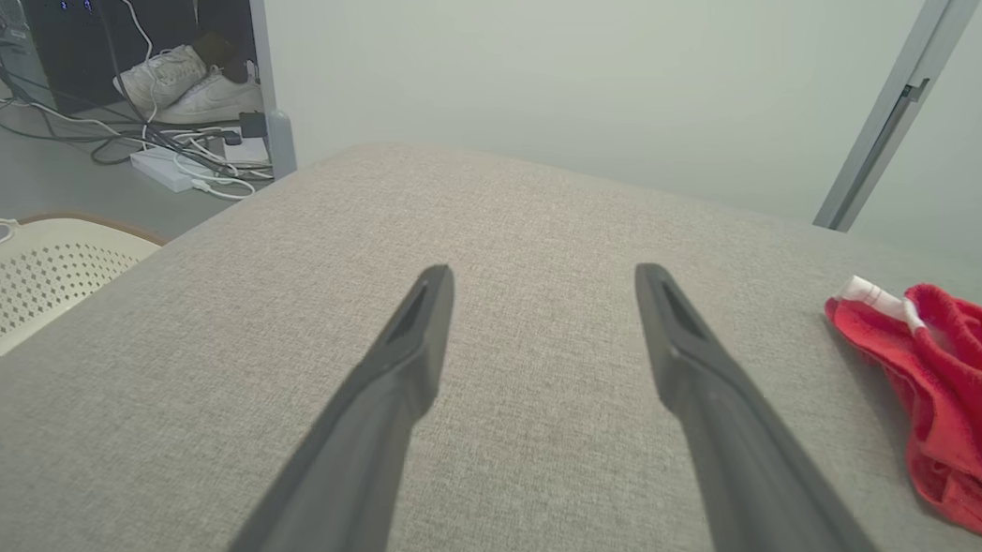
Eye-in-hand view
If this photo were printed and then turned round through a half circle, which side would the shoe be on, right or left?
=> Right.
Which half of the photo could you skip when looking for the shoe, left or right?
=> Right.
